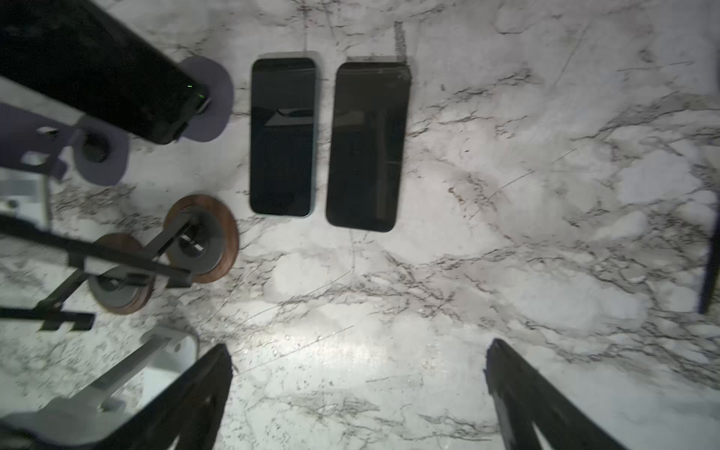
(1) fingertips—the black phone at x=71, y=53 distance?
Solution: 0.244 meters
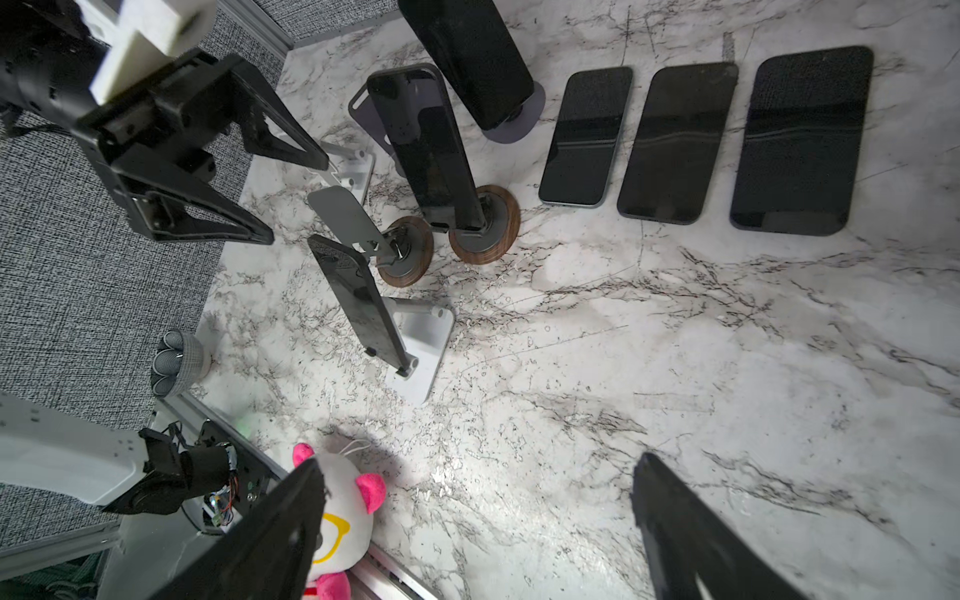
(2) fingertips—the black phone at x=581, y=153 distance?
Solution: 0.345 meters
